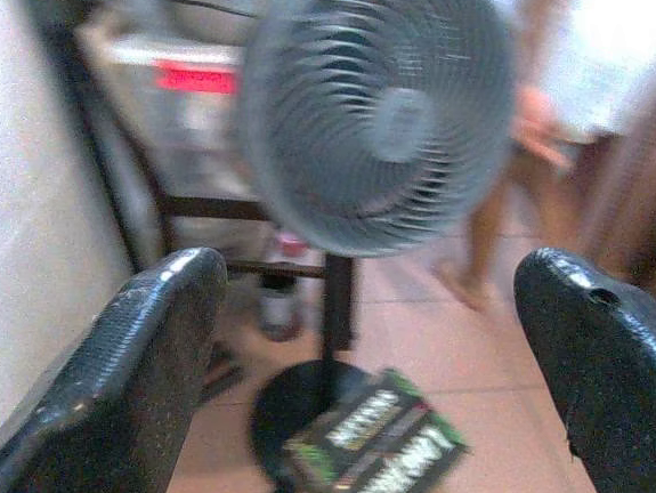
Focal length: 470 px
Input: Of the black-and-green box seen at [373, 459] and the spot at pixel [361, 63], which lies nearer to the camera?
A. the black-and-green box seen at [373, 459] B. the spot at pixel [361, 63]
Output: B
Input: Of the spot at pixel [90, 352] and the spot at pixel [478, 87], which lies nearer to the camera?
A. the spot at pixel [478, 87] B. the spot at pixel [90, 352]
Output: B
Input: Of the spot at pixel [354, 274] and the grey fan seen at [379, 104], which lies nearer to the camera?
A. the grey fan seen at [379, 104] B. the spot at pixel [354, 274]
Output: A
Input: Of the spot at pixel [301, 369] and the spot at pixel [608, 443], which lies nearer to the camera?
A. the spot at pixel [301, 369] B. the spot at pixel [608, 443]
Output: B
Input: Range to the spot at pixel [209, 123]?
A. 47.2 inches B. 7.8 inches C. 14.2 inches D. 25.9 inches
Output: D
